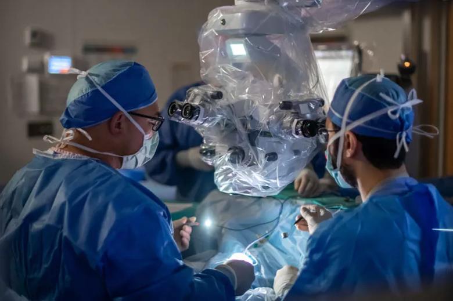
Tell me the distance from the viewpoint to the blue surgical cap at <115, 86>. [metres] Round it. 1.8
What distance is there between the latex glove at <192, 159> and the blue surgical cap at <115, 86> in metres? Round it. 0.8
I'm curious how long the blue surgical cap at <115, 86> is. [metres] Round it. 0.2
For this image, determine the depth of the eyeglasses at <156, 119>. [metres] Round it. 1.9
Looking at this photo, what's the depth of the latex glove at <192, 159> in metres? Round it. 2.5
